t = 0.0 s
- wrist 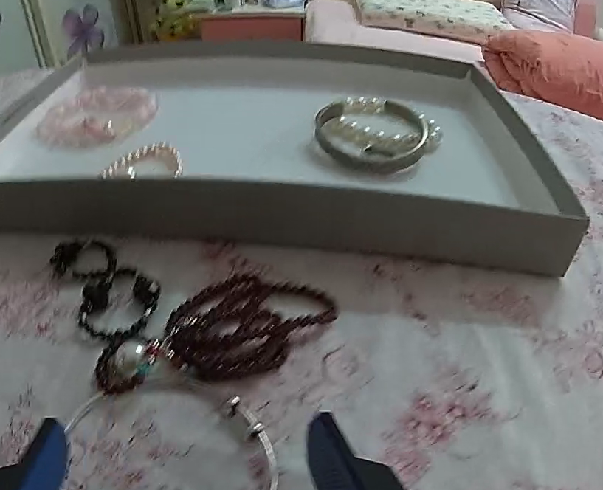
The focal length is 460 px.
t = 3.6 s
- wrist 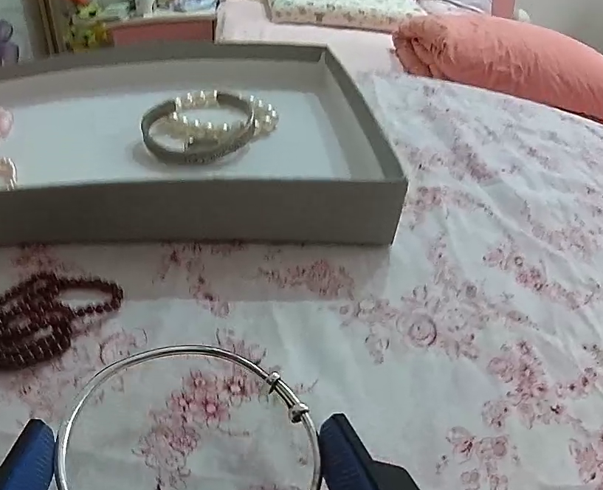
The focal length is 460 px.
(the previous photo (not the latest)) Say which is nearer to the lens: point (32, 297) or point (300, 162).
point (32, 297)
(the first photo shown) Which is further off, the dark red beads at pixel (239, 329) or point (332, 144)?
point (332, 144)
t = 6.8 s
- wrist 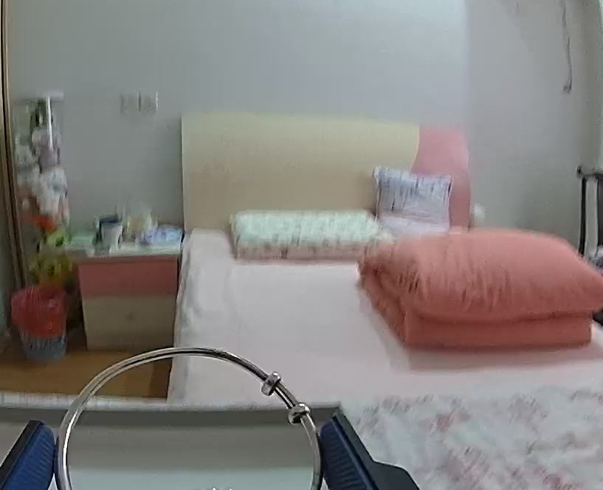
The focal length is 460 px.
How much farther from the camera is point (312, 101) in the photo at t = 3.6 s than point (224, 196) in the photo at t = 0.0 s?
14.6 centimetres
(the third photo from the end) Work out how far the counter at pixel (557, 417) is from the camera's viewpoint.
roughly 14.2 centimetres
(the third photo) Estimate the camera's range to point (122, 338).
roughly 186.2 centimetres
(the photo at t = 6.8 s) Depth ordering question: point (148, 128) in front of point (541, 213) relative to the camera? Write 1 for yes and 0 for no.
1
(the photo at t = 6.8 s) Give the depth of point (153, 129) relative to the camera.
roughly 204.0 centimetres
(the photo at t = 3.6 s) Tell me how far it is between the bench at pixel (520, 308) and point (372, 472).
roughly 13.4 centimetres
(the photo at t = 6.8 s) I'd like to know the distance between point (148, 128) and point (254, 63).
roughly 59.5 centimetres
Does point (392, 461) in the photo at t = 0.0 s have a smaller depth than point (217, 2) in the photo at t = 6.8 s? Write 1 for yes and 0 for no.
1
